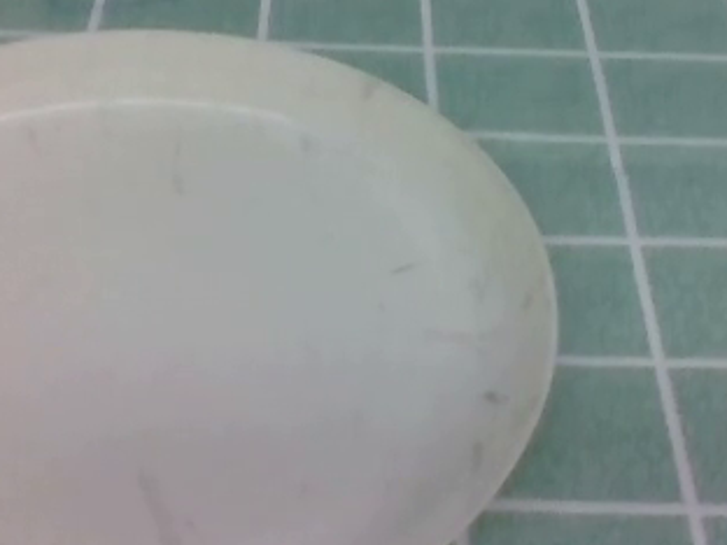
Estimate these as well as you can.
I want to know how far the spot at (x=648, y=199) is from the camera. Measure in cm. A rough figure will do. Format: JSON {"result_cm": 36}
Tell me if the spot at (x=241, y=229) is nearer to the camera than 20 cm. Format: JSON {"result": false}
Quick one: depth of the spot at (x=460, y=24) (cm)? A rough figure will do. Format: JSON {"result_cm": 41}
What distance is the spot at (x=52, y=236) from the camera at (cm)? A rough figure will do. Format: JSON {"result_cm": 34}
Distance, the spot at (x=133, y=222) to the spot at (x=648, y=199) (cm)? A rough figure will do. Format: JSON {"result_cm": 13}
